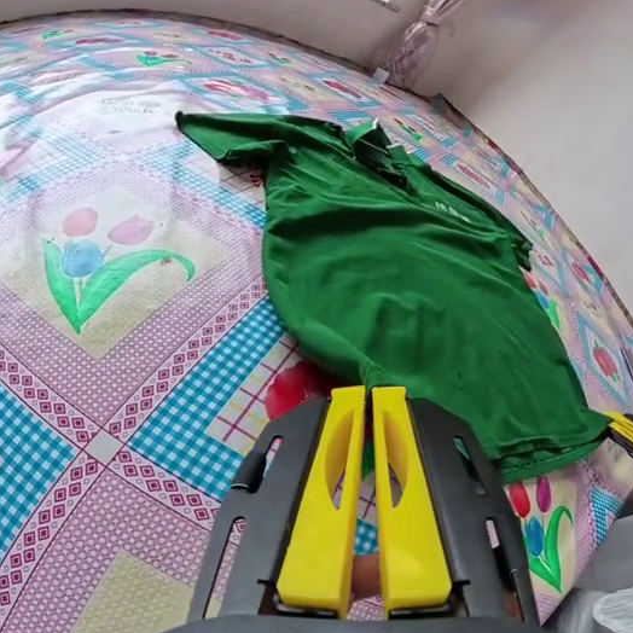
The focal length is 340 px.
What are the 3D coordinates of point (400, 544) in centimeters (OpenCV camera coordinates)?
(1.7, 4.9, 6.0)

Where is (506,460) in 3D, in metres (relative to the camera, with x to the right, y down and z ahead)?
(0.208, 0.152, 0.308)

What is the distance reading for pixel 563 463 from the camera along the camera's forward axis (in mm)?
352

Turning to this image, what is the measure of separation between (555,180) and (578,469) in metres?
1.481

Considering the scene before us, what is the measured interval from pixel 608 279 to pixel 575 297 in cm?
55.2

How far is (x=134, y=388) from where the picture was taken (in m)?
0.223

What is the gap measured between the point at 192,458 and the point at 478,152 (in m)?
1.730

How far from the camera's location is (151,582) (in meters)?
0.147

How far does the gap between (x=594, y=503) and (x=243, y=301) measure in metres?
0.559

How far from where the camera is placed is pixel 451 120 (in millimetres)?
1683

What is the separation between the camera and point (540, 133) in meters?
1.346

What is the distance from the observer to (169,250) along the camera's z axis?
32.0cm

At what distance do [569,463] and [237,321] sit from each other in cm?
47.0

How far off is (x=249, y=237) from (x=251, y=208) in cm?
6.2

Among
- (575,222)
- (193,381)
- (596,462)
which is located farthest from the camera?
(575,222)

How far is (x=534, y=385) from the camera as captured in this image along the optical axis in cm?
42.8

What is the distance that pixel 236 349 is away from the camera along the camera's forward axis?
275 mm

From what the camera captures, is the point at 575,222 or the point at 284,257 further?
the point at 575,222

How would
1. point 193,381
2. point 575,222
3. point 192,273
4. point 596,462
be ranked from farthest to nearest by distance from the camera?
point 575,222 → point 596,462 → point 192,273 → point 193,381

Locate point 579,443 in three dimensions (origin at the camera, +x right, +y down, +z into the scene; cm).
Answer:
(39.4, 17.5, 38.2)

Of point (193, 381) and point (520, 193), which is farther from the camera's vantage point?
point (520, 193)

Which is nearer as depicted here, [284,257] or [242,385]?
[242,385]

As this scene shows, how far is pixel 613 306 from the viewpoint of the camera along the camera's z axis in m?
1.016
